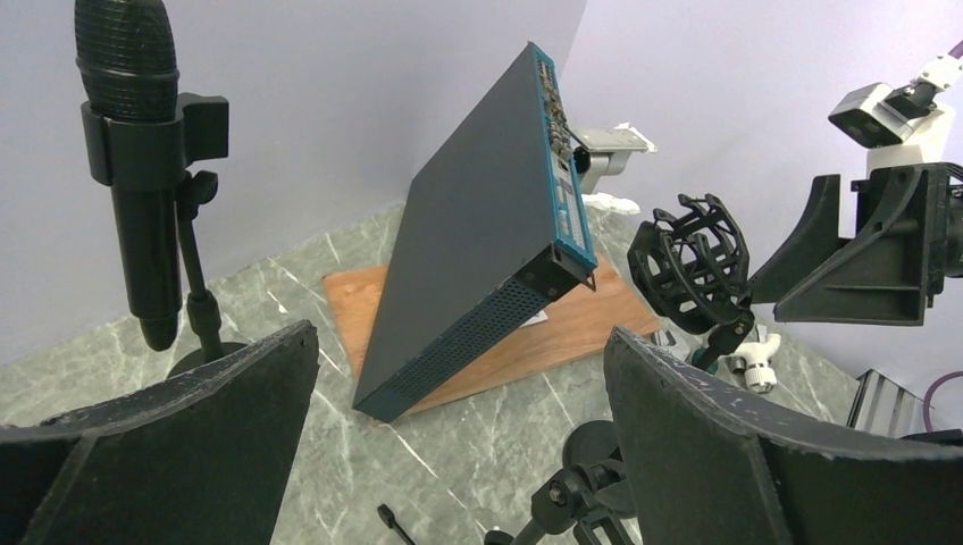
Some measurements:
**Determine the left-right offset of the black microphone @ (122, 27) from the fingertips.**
Approximately 17.2 cm left.

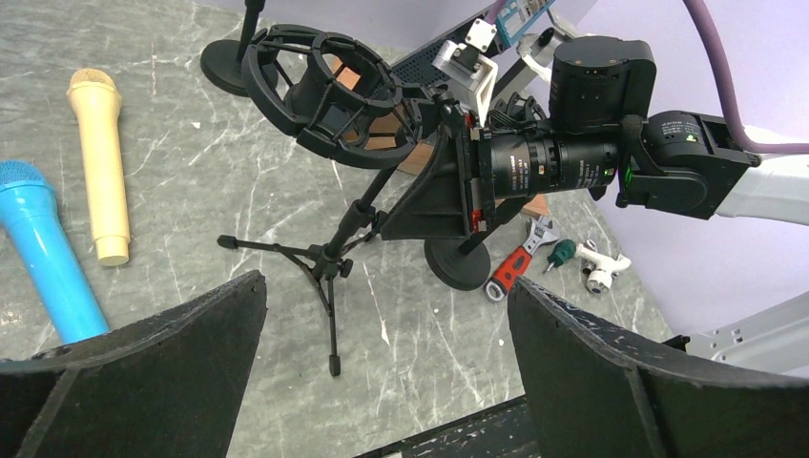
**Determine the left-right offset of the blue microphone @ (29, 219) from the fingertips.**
Approximately 32.5 cm left.

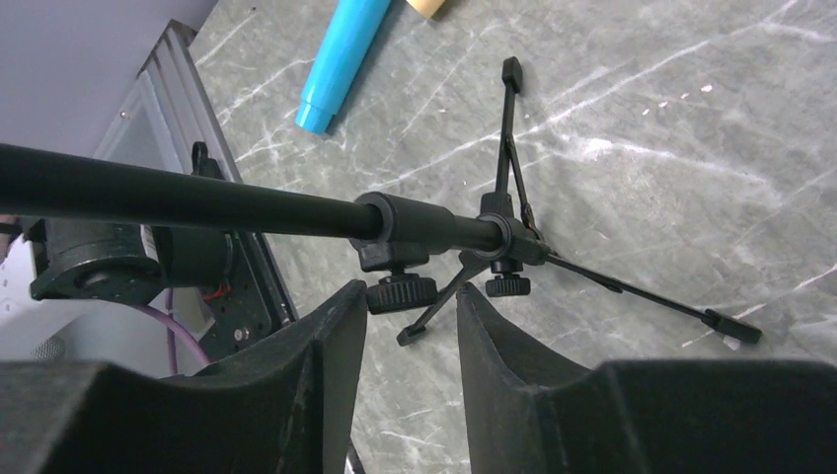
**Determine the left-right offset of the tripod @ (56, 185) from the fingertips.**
Approximately 5.3 cm left.

